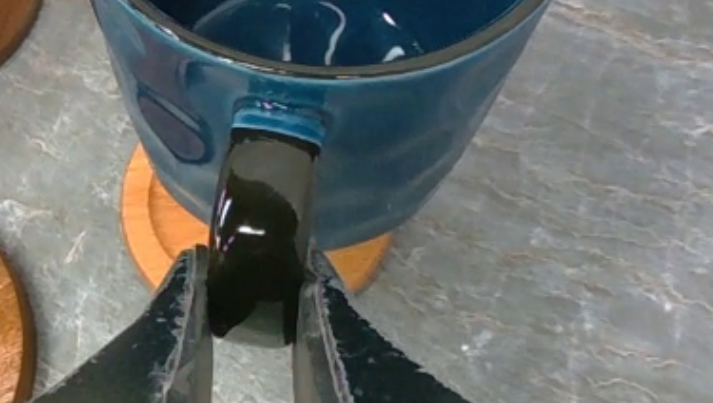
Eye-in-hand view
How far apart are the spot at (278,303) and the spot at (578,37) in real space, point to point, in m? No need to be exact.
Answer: 0.20 meters.
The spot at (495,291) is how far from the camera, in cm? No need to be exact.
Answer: 26 centimeters.
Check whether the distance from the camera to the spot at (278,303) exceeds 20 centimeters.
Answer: No.
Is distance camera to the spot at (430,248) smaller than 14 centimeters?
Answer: No.
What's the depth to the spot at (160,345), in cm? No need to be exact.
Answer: 10 centimeters.
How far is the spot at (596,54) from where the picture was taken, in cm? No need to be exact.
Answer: 29 centimeters.
